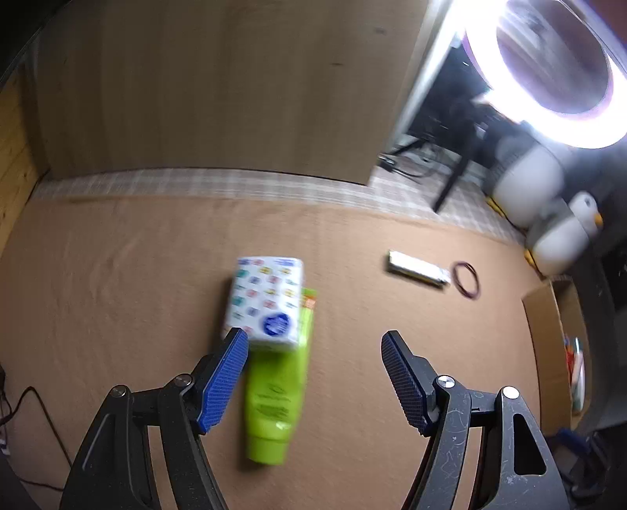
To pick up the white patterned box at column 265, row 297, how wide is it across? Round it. Approx. 5 cm.
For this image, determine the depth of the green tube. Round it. Approx. 17 cm.
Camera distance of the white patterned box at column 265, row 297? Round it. Approx. 18 cm.
